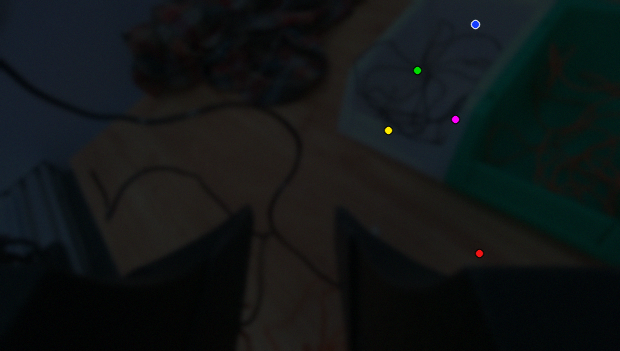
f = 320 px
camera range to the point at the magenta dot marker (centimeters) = 24.7
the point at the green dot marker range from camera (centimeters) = 36.6
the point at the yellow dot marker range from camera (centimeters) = 29.2
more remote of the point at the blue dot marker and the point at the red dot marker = point at the blue dot marker
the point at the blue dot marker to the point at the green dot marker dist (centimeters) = 7.2
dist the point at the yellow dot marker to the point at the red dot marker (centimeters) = 12.9
